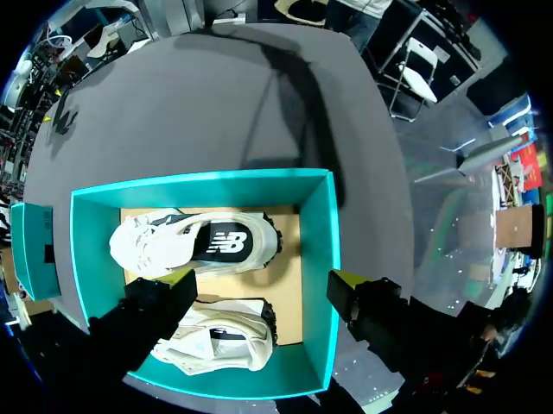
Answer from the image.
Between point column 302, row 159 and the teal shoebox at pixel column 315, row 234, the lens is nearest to the teal shoebox at pixel column 315, row 234.
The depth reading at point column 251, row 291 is 11.3 in.
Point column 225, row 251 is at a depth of 9.6 in.
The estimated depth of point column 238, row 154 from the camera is 12.6 in.
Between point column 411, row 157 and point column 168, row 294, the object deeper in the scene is point column 411, row 157.
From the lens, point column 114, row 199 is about 8.2 in away.
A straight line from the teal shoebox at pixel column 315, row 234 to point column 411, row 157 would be 66.3 in long.
